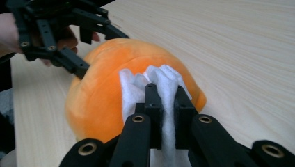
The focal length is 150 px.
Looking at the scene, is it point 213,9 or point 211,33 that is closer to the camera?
point 211,33

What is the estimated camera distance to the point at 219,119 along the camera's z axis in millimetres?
174

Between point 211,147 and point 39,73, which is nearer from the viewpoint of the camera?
point 211,147

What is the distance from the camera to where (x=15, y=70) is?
33.9 centimetres

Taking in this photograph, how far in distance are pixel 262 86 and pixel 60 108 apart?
289 millimetres

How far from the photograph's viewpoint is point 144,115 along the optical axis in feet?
0.236

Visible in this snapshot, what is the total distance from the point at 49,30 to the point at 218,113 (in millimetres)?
214

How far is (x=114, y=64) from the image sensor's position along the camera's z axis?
108 millimetres

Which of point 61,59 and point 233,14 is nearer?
point 61,59

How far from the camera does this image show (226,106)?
0.600ft

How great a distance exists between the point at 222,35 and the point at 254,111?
16.0 cm

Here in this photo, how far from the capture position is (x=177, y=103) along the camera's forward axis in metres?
0.078

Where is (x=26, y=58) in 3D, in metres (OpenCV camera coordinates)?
(-0.121, -0.025, 0.151)

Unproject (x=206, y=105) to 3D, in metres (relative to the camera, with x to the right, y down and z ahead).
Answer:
(0.074, 0.028, 0.190)

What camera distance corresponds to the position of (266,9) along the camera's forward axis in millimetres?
308

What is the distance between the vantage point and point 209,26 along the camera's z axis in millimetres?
306

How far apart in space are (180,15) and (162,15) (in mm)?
45
